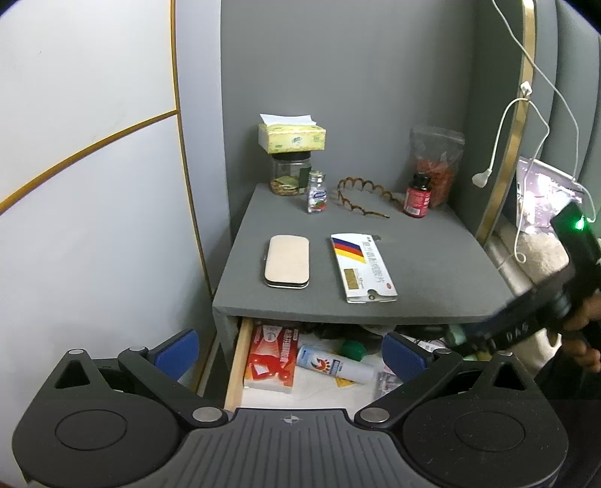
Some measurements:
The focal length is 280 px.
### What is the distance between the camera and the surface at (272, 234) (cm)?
about 50.1 cm

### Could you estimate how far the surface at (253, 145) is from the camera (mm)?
about 672 mm

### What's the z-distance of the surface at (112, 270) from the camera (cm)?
about 32.8 cm

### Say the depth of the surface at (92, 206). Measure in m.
about 0.273 m

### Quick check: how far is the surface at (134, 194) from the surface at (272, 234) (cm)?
about 25.0 cm

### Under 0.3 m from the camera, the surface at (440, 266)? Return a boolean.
false

